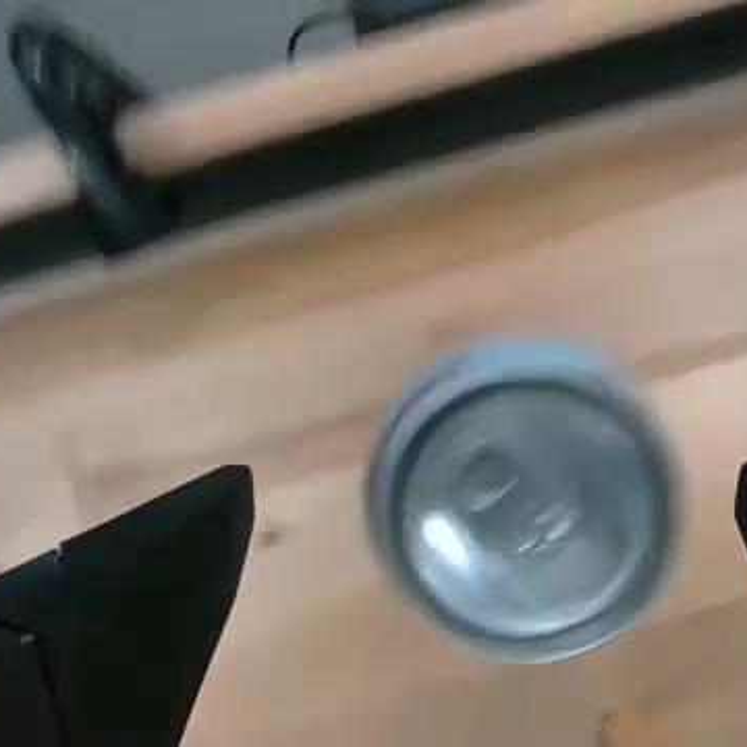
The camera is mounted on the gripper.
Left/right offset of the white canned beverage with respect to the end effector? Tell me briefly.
Something like 0.2 in right.
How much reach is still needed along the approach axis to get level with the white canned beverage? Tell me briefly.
The white canned beverage: 0.5 in.
